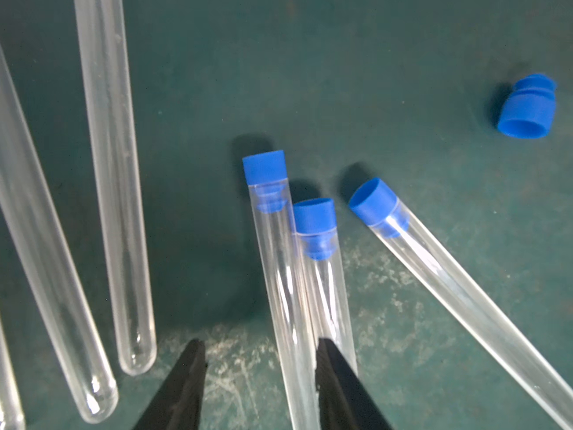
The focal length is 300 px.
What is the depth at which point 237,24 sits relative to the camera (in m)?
0.104

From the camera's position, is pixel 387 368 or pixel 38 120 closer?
pixel 38 120

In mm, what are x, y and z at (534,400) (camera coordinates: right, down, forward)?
(109, 76, 146)

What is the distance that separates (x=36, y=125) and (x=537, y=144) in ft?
0.643

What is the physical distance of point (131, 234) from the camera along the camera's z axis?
10.8 centimetres

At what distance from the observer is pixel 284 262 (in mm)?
119

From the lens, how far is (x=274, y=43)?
0.107 meters

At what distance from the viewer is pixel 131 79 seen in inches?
3.96

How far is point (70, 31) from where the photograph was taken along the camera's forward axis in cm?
9.5

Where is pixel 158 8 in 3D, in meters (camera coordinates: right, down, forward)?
(-0.046, -0.070, 0.099)

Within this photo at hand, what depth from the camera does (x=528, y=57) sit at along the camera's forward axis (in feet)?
0.405

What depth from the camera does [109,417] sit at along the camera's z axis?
0.117 m

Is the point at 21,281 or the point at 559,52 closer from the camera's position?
the point at 21,281

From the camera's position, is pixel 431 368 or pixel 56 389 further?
pixel 431 368

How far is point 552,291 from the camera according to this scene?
14.0cm

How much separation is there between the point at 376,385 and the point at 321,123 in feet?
0.345

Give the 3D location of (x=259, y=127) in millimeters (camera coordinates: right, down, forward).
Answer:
(-11, -31, 110)

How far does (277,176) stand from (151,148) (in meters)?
0.048

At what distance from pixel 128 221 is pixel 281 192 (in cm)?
5.8

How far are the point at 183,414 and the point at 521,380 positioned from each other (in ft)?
0.485

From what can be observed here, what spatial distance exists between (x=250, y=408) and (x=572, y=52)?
18.9 cm
